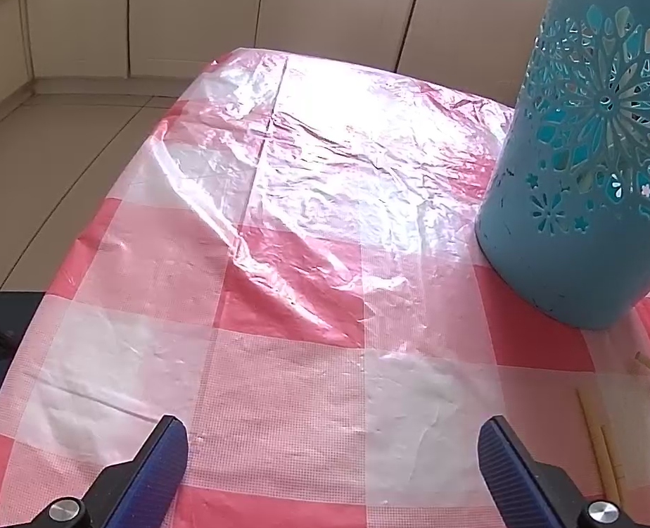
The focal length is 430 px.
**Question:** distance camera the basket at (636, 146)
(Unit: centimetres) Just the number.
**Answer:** 11.9

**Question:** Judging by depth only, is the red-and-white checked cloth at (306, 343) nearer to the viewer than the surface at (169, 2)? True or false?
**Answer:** True.

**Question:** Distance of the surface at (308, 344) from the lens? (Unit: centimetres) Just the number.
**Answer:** 15.0

